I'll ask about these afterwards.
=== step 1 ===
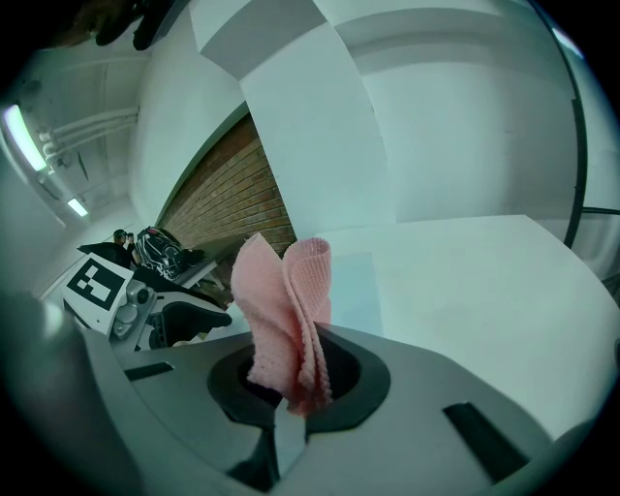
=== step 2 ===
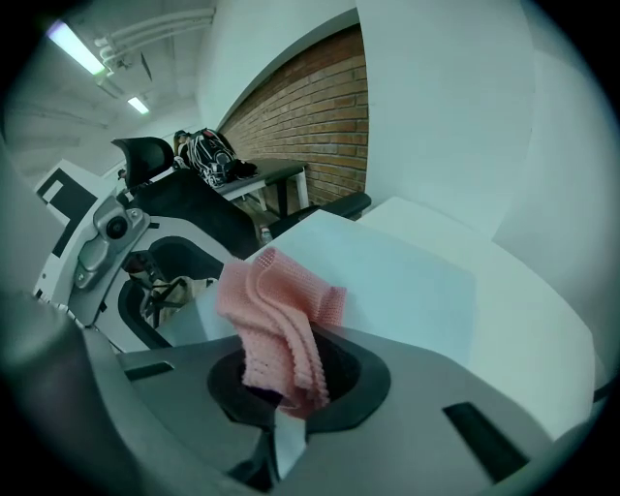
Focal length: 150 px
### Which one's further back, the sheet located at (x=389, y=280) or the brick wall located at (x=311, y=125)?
The brick wall

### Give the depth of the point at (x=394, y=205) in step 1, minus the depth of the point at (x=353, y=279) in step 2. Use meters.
0.292 meters

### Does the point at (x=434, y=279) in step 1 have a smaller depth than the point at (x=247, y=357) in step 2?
Nope

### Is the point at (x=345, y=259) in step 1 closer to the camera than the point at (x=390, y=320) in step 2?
Nope

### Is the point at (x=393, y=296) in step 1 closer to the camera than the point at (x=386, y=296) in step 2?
Nope

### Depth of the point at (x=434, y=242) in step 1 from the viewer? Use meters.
0.308 meters

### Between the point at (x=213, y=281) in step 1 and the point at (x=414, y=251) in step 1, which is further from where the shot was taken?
The point at (x=213, y=281) in step 1

